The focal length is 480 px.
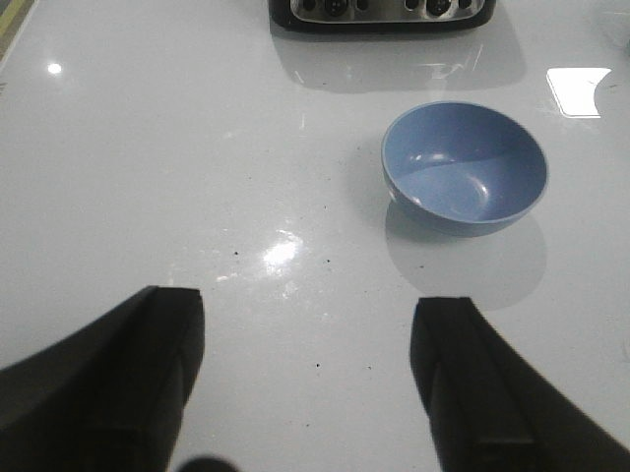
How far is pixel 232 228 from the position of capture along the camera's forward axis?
16.56 inches

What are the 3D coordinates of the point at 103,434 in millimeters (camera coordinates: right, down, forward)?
(-32, 34, 74)

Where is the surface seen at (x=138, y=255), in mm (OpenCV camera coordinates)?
(-149, 34, 406)

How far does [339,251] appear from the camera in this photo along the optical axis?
40.8 centimetres

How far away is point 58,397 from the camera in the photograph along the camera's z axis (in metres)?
0.072

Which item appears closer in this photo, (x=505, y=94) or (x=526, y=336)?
(x=526, y=336)

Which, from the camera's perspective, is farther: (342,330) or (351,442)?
(342,330)

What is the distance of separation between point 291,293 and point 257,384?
0.074m

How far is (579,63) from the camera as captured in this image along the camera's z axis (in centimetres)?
55.1

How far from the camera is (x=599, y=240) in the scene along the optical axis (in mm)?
414

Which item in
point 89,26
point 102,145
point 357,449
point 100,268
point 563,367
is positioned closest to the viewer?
point 357,449

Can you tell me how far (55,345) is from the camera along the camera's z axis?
0.086m

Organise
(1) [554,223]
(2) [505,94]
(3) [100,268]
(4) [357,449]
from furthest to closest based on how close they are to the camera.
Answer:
(2) [505,94] → (1) [554,223] → (3) [100,268] → (4) [357,449]

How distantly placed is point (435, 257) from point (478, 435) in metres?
0.340

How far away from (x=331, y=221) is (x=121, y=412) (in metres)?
0.353

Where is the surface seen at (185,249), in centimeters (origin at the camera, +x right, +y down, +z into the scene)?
(-11.0, 3.0, 40.9)

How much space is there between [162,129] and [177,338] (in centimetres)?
43.2

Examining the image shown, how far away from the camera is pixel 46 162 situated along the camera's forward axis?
46.6 centimetres

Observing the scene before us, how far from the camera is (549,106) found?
511 mm

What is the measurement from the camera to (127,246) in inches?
16.17

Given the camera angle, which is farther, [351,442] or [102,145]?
[102,145]

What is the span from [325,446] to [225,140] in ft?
0.973

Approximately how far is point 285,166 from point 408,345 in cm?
20.2
